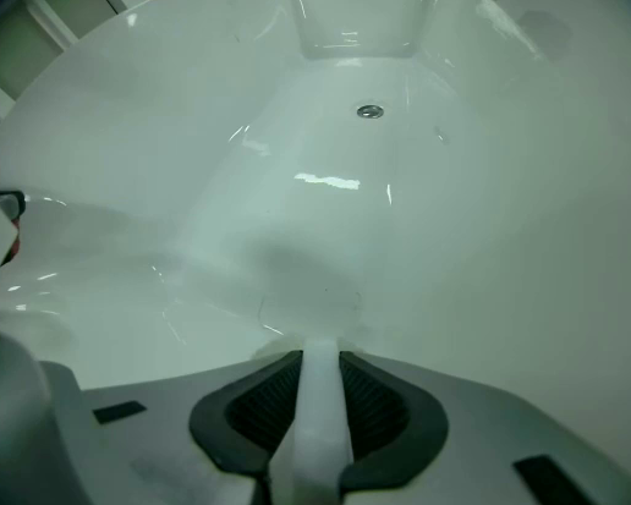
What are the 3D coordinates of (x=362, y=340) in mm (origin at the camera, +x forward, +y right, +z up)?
(232, 64, -120)

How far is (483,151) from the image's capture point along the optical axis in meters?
0.29

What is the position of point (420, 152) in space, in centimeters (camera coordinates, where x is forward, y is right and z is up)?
(32.1, 20.8, 20.6)

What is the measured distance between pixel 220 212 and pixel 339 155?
280 mm

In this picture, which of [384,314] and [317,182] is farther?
[317,182]

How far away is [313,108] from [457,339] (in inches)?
24.26

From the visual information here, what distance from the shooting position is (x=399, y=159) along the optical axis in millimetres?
326

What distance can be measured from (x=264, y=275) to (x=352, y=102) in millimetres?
505

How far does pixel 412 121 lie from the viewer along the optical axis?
1.172ft

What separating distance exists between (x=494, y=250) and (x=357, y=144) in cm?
32.9

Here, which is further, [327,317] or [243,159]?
[243,159]

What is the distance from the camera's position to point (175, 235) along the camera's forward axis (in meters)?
0.37

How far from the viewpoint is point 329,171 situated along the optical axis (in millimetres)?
352

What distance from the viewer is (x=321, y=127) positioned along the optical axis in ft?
1.35

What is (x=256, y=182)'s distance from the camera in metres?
0.39

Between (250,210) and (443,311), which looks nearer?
(443,311)

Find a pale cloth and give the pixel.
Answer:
[321, 411]

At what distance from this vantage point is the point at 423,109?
367 mm

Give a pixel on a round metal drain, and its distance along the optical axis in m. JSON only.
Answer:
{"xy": [369, 110], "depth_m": 0.401}
